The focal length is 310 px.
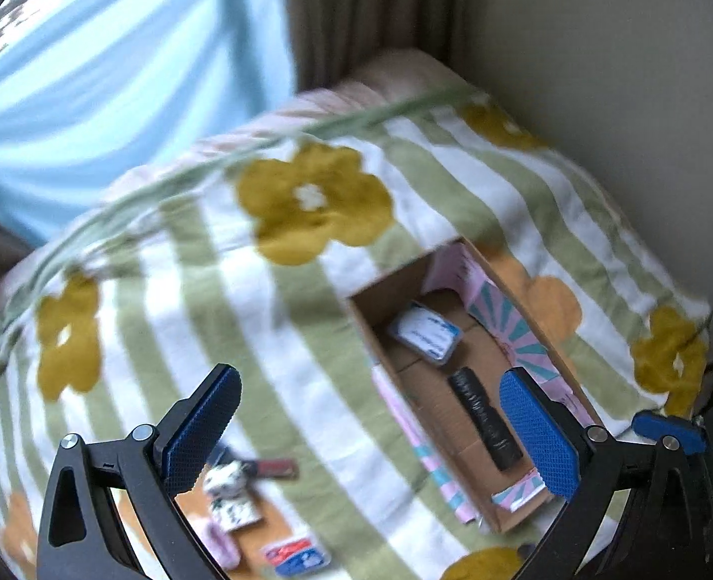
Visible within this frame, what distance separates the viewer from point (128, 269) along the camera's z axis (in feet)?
1.364

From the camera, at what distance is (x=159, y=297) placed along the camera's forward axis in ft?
1.272

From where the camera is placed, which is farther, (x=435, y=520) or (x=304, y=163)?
(x=304, y=163)

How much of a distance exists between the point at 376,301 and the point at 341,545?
30.4 centimetres

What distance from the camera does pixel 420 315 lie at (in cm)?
37.4

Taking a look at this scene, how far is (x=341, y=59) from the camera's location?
1.988ft

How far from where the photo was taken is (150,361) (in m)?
0.365

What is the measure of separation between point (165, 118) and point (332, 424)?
868mm

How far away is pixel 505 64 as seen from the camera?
568 mm

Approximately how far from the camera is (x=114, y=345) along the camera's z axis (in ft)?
1.205

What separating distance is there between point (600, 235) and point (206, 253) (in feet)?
2.214

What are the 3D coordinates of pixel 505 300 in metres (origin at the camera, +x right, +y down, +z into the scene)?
(0.170, 0.013, 0.324)

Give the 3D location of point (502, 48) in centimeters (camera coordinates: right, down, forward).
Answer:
(37.0, -62.4, 54.5)

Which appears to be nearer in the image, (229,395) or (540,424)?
(540,424)

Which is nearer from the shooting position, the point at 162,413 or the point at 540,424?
the point at 540,424

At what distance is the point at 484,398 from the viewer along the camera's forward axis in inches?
12.99

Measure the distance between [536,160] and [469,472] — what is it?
0.529 m
